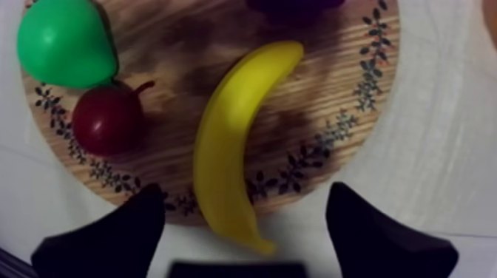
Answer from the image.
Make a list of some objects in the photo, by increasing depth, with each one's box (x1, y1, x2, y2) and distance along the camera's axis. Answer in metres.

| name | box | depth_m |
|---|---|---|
| green toy pear | [18, 0, 118, 89] | 0.140 |
| red toy cherry | [72, 82, 154, 156] | 0.158 |
| yellow toy banana | [194, 41, 303, 254] | 0.165 |
| round wooden plate | [24, 0, 399, 225] | 0.200 |

